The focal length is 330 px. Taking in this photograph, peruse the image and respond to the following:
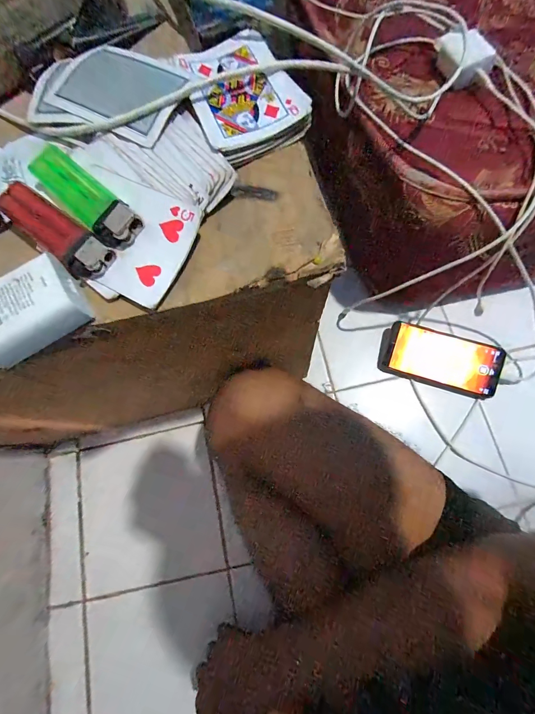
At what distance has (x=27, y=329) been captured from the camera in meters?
0.163

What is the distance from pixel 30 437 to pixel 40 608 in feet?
0.755

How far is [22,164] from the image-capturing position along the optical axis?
210mm

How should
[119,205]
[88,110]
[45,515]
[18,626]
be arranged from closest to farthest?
1. [119,205]
2. [88,110]
3. [18,626]
4. [45,515]

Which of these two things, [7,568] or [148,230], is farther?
[7,568]

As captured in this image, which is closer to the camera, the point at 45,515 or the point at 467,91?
the point at 467,91

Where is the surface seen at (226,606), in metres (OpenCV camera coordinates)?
(-0.052, 0.318, 0.427)

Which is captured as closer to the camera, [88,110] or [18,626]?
[88,110]

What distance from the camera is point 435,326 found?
50.7 centimetres

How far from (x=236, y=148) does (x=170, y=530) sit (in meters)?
0.489

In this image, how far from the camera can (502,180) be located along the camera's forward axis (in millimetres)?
332

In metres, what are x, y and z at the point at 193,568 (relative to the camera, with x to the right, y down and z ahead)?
(-0.101, 0.290, 0.459)

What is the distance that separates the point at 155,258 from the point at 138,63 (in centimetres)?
14.2

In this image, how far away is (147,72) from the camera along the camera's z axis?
0.209 metres

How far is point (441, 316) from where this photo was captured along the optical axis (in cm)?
51.4

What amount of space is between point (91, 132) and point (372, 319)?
0.431 m

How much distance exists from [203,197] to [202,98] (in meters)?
0.074

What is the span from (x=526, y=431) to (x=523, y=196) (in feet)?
1.080

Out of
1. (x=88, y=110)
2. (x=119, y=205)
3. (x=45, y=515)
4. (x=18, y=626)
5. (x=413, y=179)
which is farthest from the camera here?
(x=45, y=515)

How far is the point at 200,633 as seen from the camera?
0.415 meters

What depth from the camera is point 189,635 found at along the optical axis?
1.365 feet

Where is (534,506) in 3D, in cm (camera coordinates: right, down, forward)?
(36.8, 20.4, 45.0)

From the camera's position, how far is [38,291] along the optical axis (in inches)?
6.50
